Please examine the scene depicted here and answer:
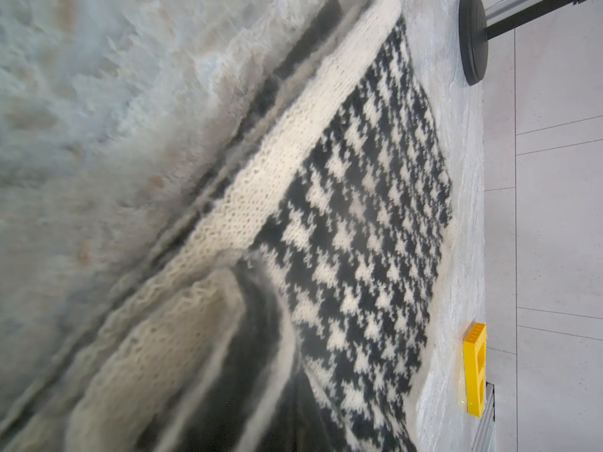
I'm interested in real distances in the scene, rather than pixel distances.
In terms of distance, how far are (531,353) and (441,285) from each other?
1.538 ft

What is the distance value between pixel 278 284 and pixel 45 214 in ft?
0.256

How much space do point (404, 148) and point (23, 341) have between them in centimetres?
23.7

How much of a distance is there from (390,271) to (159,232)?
0.166m

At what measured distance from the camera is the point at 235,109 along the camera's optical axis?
10.2 cm

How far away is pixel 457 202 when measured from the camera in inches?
13.51

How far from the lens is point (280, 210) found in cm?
11.2

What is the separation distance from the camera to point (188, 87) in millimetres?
90

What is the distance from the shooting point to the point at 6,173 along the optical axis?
0.195ft

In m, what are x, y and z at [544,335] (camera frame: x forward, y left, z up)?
(0.535, -0.511, -0.216)

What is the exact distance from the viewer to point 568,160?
20.33 inches

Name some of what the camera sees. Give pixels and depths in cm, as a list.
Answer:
- yellow block (473, 372): 36.9 cm

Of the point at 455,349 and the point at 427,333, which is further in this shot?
the point at 455,349

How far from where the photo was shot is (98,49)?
72 mm

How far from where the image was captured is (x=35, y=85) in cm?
6.3

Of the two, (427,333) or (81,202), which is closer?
(81,202)

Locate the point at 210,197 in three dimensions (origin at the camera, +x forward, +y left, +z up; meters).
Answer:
(0.092, 0.033, 0.009)

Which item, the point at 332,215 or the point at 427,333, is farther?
the point at 427,333
